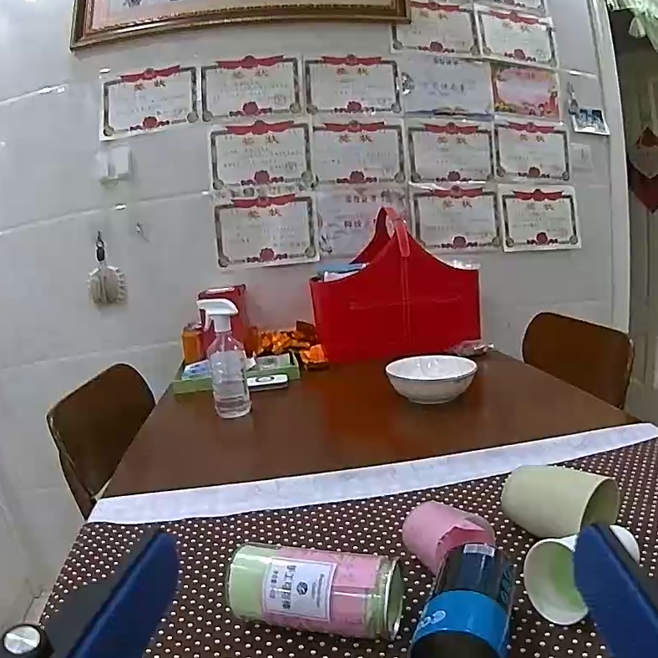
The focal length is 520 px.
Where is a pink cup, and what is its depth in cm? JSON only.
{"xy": [443, 533], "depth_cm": 43.4}
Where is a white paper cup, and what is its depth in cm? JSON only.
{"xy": [554, 579], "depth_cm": 40.1}
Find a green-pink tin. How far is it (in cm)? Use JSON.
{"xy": [316, 591], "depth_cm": 36.7}
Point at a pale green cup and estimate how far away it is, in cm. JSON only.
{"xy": [562, 499], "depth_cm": 45.7}
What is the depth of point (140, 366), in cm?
134.9
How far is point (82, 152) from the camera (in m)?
1.15
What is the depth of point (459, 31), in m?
1.28
